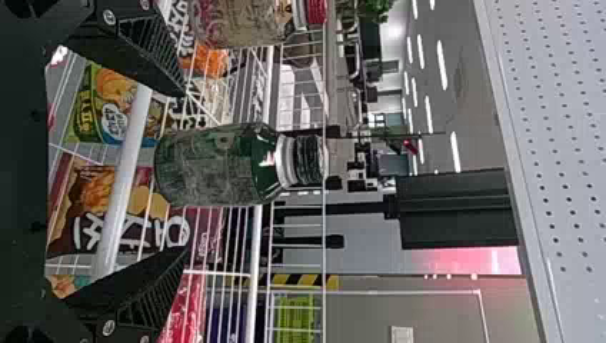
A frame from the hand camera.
Q1. Is the black cap near column 309, row 159 out past 10 cm from the camera? Write 1 for yes and 0 for no.
A1. 1

Q2. How much farther from the camera is the spot at column 216, row 119 than the spot at column 250, row 180?
A2. 30.6 cm

Q3. From where the camera stands, is the spot at column 515, row 300 or the spot at column 80, row 175 closer?
A3. the spot at column 80, row 175

Q4. Camera-to-spot at column 332, row 255 range?
A4. 204.6 cm

